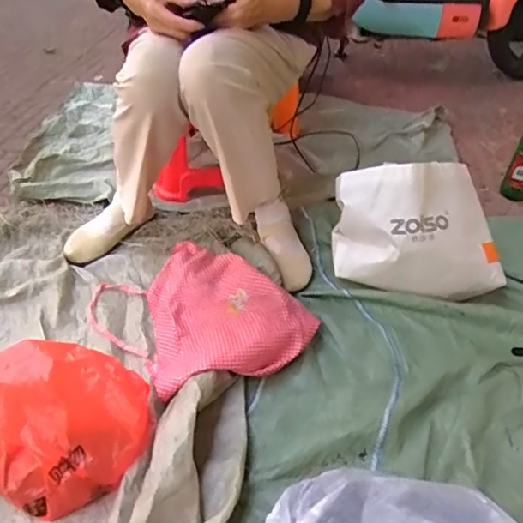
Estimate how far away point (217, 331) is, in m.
0.913
